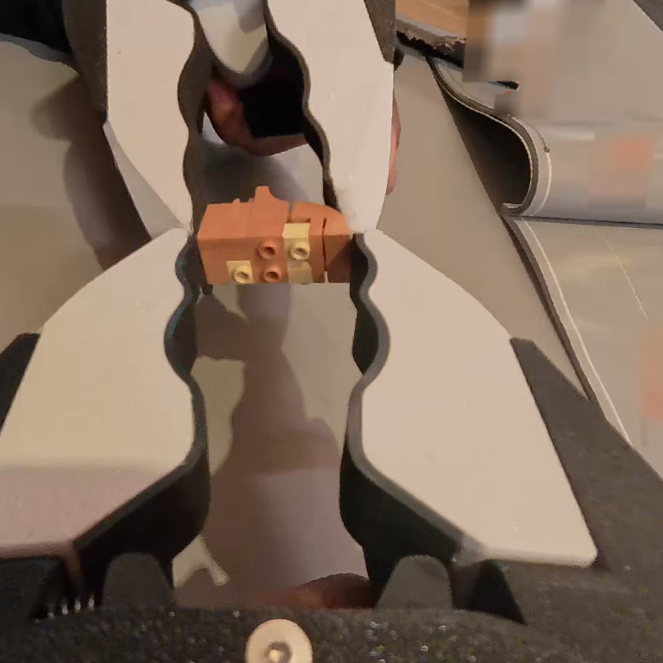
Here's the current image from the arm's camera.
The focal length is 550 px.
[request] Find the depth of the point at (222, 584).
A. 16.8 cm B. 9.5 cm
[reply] A. 16.8 cm
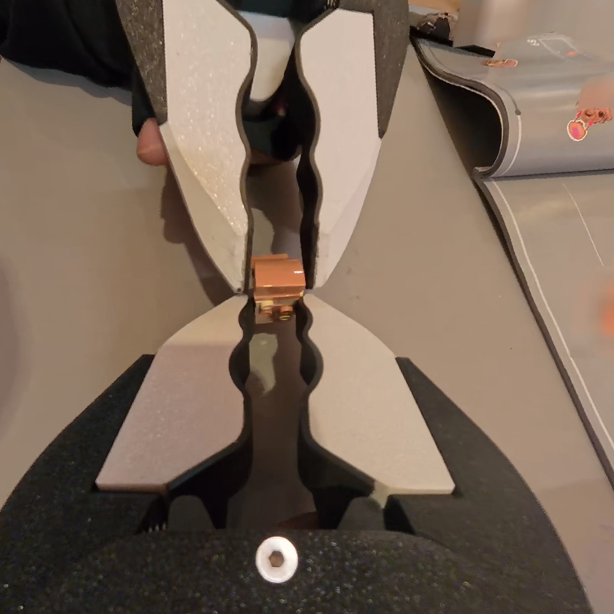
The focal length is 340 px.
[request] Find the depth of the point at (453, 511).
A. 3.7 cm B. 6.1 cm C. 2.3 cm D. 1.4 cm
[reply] B. 6.1 cm
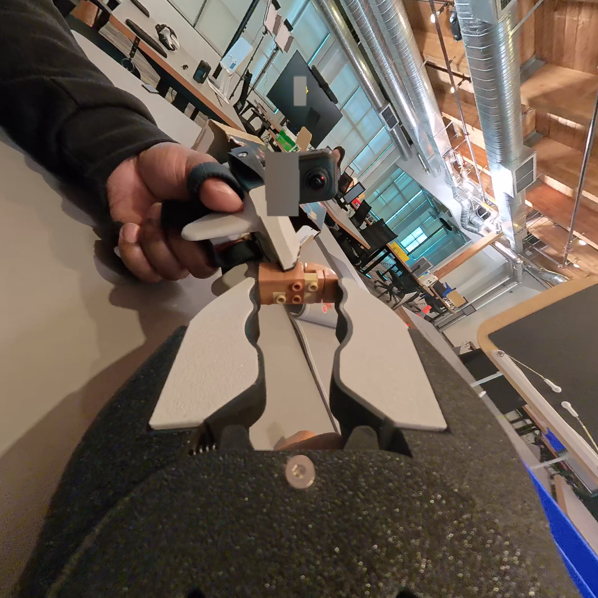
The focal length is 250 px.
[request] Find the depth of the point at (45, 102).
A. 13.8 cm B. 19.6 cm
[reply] B. 19.6 cm
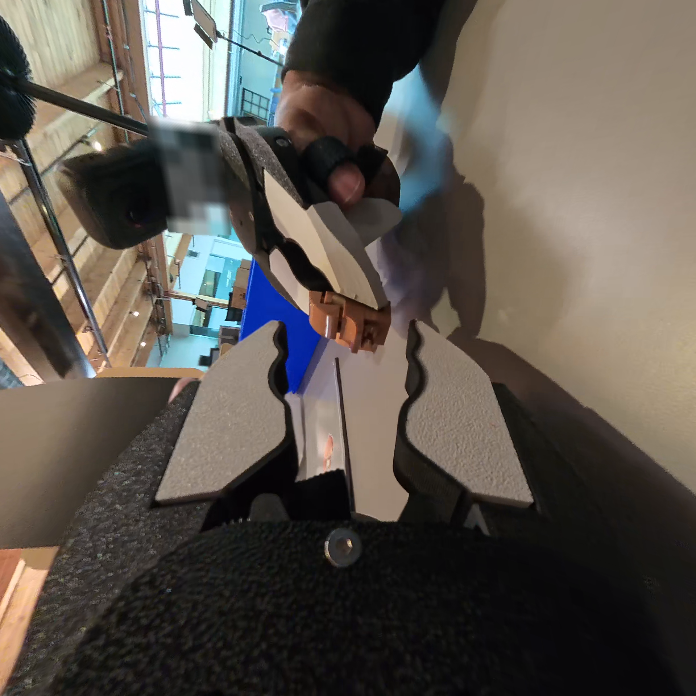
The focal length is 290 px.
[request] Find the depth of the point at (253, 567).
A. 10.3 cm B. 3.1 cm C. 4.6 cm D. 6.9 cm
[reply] C. 4.6 cm
